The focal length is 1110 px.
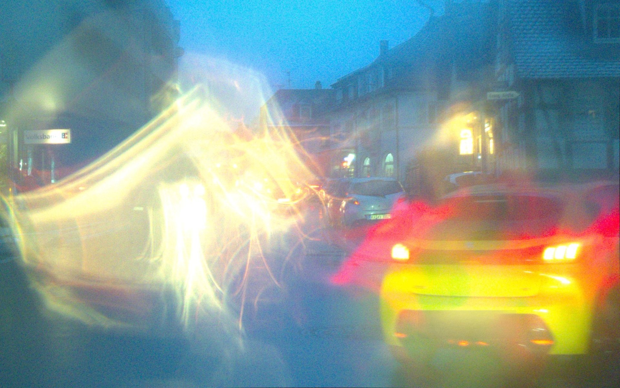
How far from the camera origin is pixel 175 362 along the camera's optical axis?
910 centimetres

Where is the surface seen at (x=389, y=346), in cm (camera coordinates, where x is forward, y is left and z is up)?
(788, -58, -111)

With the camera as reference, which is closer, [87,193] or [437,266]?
[437,266]

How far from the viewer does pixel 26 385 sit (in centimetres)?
811

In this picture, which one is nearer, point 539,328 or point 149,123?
point 539,328

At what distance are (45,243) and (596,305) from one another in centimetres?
2120

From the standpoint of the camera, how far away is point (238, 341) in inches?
395

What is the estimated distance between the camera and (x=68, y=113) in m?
36.1

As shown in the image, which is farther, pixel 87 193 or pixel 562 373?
pixel 87 193

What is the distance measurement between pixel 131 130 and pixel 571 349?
40139mm

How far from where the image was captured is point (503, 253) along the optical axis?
7562 mm

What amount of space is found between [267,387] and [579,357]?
2163 mm

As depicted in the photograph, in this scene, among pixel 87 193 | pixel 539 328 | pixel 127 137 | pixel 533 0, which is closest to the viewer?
pixel 539 328

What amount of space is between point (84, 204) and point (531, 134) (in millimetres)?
17250

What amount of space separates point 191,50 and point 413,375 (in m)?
57.4

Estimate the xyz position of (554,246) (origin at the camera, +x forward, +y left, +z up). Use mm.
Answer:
(7429, -1658, -376)

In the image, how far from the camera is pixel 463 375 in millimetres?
7482

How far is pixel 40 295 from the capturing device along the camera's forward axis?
3599 centimetres

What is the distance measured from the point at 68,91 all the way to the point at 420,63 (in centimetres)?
4466

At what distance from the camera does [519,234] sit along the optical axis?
24.8 ft

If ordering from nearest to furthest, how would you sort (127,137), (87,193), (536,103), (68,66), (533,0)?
(536,103)
(533,0)
(68,66)
(87,193)
(127,137)

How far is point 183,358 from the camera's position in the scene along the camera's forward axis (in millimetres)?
9258

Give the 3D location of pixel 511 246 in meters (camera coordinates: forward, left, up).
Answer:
(7.55, -1.39, -0.39)
